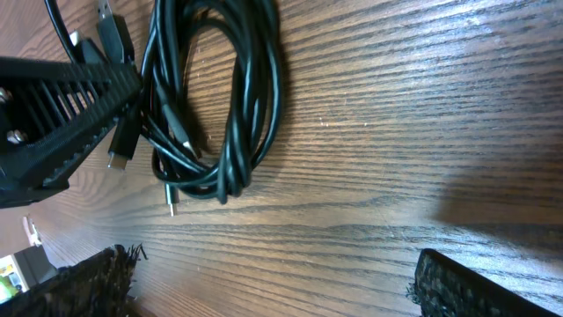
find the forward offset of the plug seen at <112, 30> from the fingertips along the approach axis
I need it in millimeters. 105 mm
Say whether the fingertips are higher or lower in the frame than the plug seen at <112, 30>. Lower
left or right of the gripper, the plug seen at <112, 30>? Left
